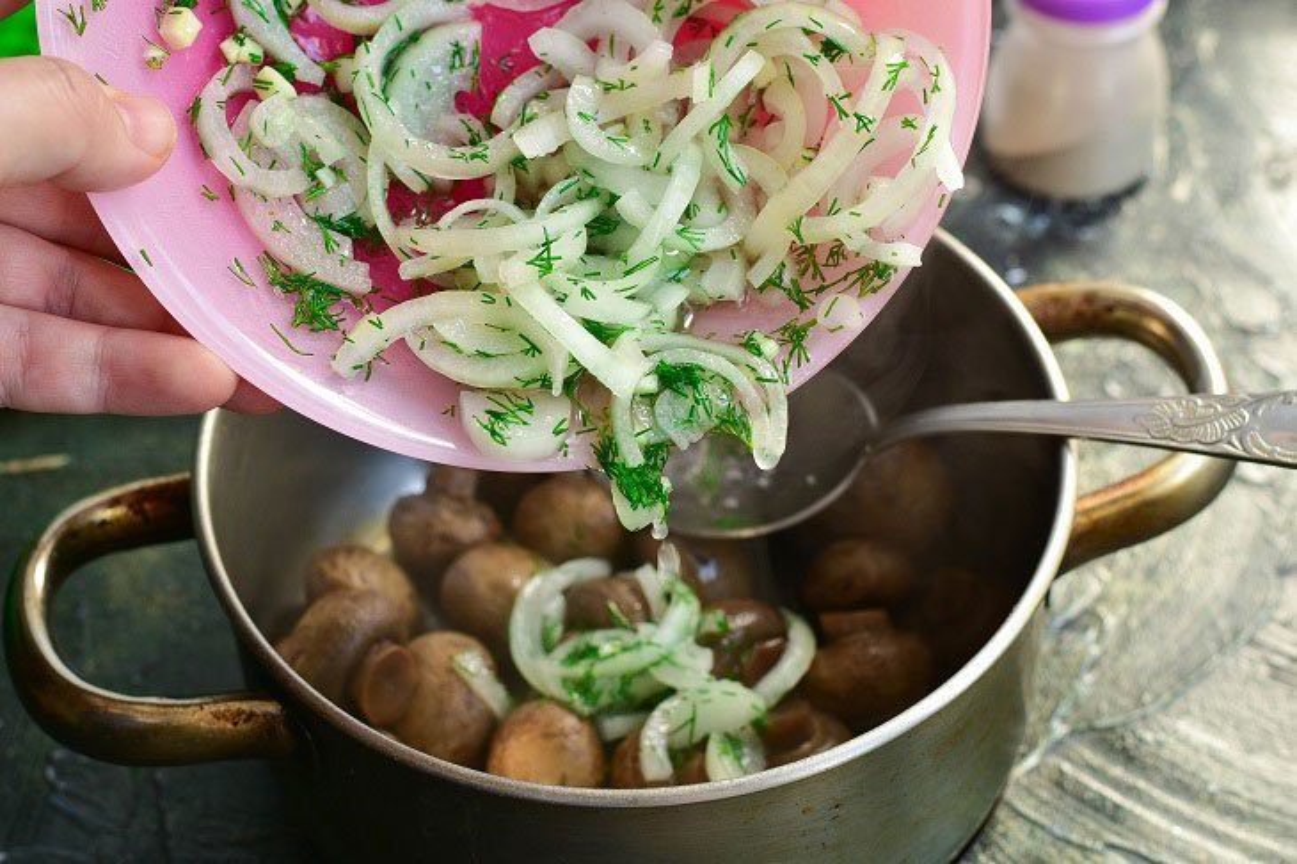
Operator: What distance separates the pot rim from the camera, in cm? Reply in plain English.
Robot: I'd say 46.3 cm.
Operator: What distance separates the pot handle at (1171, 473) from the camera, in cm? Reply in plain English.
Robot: I'd say 52.6 cm.
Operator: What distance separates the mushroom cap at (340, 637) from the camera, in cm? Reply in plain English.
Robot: I'd say 56.2 cm.
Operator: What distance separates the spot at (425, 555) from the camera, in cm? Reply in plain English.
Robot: I'd say 61.3 cm.
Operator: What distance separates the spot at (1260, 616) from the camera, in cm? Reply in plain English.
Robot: I'd say 61.4 cm.
